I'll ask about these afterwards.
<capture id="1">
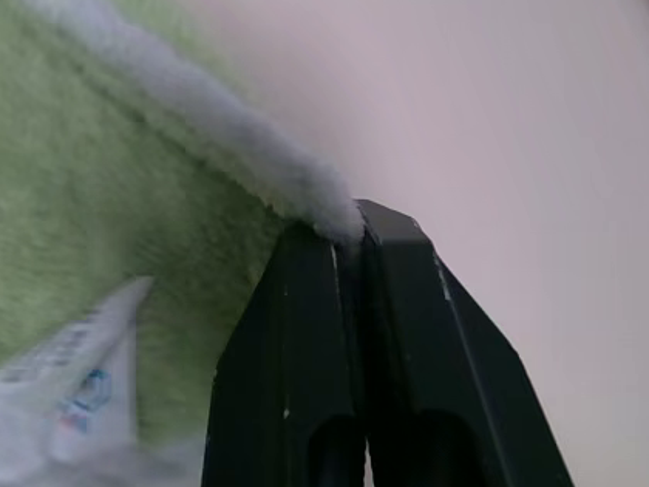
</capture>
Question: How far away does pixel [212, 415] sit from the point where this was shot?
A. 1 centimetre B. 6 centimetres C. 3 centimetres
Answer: B. 6 centimetres

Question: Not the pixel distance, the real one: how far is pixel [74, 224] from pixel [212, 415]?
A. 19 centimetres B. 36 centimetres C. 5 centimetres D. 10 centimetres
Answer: C. 5 centimetres

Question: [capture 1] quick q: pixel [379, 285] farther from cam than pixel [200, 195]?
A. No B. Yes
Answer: A. No

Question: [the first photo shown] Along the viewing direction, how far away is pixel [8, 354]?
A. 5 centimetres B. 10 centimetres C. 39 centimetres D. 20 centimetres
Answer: B. 10 centimetres

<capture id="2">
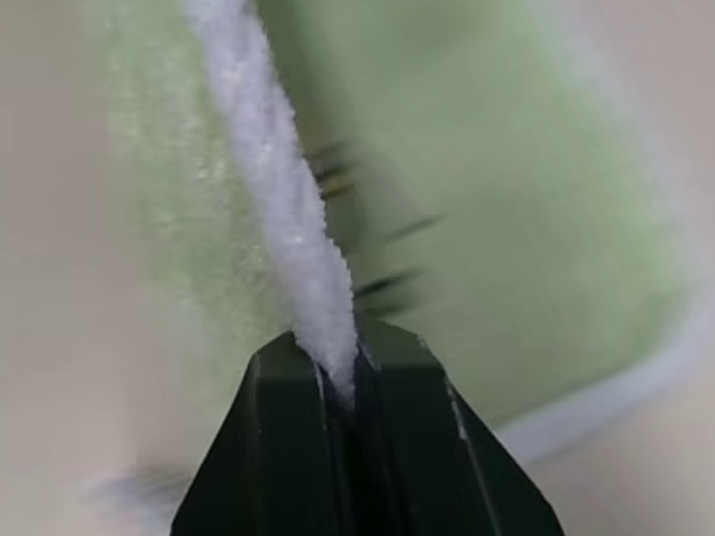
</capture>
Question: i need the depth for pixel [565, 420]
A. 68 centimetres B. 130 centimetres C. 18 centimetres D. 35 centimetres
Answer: C. 18 centimetres

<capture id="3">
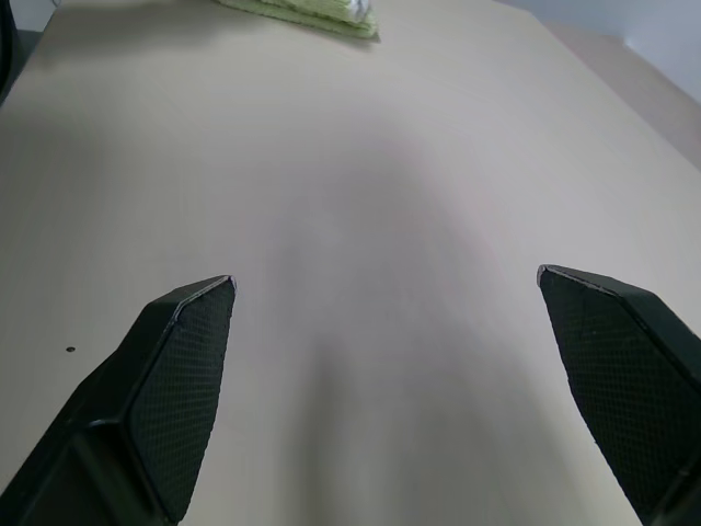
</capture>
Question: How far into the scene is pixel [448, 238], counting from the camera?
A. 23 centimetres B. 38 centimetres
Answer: A. 23 centimetres

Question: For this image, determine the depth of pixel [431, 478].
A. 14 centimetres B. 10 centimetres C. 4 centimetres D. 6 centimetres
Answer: A. 14 centimetres

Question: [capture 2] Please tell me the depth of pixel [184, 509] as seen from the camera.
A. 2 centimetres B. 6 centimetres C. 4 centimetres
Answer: B. 6 centimetres

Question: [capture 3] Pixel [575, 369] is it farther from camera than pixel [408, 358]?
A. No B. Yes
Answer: A. No

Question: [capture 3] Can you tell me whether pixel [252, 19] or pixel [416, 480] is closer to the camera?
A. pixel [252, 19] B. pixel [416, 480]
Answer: B. pixel [416, 480]

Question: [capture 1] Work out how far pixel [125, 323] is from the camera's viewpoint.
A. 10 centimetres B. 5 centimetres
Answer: A. 10 centimetres

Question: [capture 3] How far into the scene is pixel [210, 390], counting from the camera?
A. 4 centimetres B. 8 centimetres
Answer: B. 8 centimetres

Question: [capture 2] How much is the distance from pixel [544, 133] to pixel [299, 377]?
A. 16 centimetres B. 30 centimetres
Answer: A. 16 centimetres

